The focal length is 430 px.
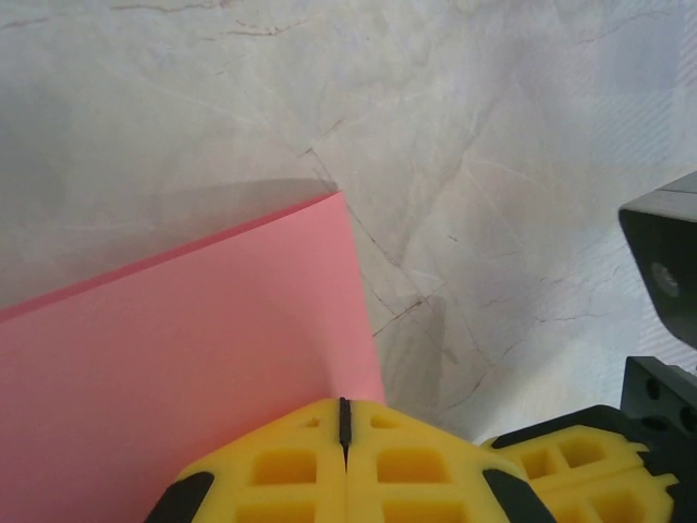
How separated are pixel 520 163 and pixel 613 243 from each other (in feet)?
0.393

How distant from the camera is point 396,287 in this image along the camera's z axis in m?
0.120

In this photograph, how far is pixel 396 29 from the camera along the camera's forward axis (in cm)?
10.3

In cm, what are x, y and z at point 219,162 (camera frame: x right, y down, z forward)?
(-2.3, -1.9, 8.0)

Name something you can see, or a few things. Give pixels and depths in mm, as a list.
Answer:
- paper [186,361]: 74 mm

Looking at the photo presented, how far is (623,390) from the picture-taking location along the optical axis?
0.148 m

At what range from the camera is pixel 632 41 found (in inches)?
7.85

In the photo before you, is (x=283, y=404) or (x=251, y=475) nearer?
(x=251, y=475)

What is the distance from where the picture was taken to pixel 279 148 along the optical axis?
0.288 feet

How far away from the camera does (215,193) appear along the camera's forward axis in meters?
0.081

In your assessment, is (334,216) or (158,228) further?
(334,216)

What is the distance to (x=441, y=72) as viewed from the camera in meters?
0.116

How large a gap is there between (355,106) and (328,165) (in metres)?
0.016

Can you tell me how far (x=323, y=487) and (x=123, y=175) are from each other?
5.8 centimetres

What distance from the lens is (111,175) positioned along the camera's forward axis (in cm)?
6.9

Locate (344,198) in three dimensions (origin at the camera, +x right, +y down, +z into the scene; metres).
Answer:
(0.001, -0.015, 0.101)

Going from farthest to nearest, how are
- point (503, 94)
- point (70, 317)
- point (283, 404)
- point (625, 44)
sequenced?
1. point (625, 44)
2. point (503, 94)
3. point (283, 404)
4. point (70, 317)

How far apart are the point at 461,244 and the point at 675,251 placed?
5.5cm
